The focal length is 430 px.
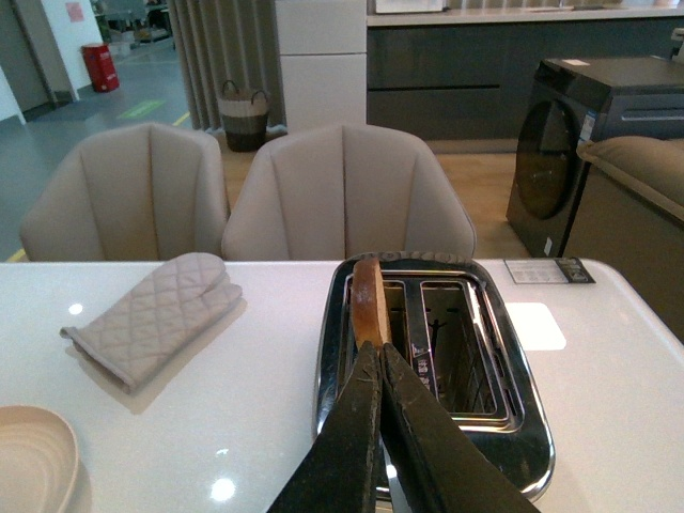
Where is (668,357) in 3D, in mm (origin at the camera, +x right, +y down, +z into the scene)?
(436, 129, 563)

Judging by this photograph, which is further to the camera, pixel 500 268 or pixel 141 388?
pixel 500 268

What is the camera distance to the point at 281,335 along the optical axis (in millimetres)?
603

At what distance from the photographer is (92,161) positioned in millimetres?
929

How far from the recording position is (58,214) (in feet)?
2.959

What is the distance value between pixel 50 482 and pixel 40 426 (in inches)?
2.81

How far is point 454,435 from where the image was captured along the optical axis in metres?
0.070

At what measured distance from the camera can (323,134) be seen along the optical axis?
33.93 inches

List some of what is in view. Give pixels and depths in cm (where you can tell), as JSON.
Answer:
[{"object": "bread", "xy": [369, 299]}, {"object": "chrome-topped toaster", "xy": [513, 406], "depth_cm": 27.6}]

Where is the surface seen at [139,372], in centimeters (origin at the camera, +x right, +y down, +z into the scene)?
(-24.2, 13.3, 50.6)

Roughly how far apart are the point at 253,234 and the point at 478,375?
1.921 ft

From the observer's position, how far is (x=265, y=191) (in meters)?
0.838

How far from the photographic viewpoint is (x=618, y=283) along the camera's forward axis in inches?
27.23

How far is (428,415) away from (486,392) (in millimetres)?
249

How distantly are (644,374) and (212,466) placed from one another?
21.16 inches

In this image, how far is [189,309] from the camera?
607 mm

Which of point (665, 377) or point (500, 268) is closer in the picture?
point (665, 377)

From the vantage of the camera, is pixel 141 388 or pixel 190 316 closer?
pixel 141 388
